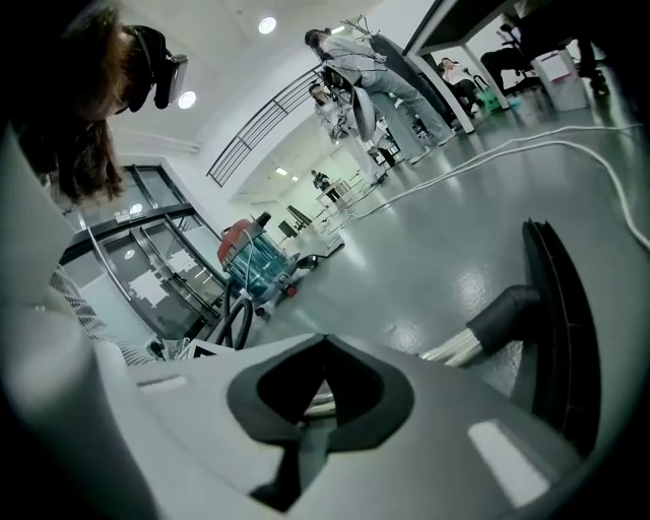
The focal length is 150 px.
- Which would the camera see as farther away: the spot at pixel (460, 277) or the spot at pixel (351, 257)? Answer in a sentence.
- The spot at pixel (351, 257) is further away.
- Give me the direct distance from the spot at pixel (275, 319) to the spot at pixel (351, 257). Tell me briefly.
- ~0.403 m
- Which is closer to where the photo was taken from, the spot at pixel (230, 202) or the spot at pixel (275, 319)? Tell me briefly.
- Going with the spot at pixel (275, 319).
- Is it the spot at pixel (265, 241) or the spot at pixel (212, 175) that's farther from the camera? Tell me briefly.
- Probably the spot at pixel (212, 175).
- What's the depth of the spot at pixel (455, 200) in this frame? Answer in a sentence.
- That's 0.330 m.
